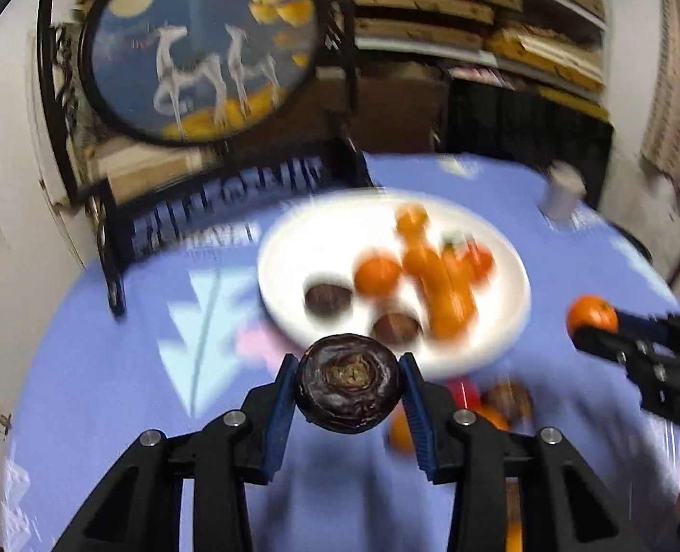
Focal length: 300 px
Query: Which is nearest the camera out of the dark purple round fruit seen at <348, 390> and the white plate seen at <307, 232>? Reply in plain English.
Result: The dark purple round fruit, I think.
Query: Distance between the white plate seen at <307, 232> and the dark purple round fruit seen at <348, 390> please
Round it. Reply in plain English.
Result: Roughly 10 inches in a straight line.
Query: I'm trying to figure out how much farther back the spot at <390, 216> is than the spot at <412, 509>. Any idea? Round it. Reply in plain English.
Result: The spot at <390, 216> sits 9 inches further back.
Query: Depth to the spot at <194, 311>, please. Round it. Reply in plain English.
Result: 10 inches.
